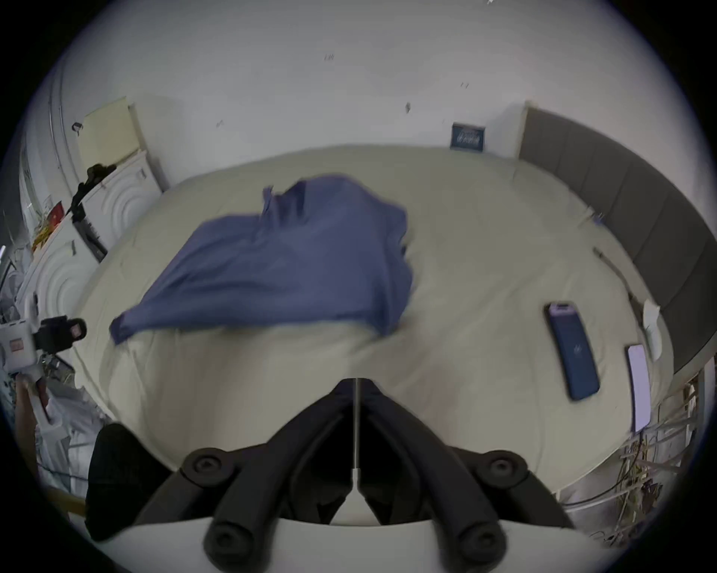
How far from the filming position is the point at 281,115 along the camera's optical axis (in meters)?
0.769

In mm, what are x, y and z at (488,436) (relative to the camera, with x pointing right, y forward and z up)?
(130, 152, -150)

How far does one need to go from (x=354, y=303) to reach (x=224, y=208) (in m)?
0.505

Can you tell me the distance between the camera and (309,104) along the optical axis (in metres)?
0.733

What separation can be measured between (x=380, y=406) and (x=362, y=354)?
14.8 cm

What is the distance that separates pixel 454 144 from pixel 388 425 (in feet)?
3.855

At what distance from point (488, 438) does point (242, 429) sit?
256 mm

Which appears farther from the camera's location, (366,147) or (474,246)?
(366,147)

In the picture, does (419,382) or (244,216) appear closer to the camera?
(419,382)

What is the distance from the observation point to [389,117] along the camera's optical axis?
0.774 meters

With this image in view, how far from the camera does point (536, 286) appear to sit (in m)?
0.256

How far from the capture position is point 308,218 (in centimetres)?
33.7

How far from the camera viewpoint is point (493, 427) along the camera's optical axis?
0.156m

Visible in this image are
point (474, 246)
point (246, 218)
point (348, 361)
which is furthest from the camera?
point (246, 218)

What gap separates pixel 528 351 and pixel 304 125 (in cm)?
116.3

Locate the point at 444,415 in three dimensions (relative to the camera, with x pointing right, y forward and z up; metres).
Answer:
(0.085, 0.174, -0.127)

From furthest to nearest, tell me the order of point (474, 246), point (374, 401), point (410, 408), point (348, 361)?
point (474, 246) → point (348, 361) → point (410, 408) → point (374, 401)

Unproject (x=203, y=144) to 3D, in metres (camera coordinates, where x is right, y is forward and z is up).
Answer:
(-0.907, 0.829, 0.833)

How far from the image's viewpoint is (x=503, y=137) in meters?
0.739

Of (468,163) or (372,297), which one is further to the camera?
(468,163)

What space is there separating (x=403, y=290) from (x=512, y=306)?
158mm

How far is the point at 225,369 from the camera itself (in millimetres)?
216

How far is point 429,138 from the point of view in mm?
833
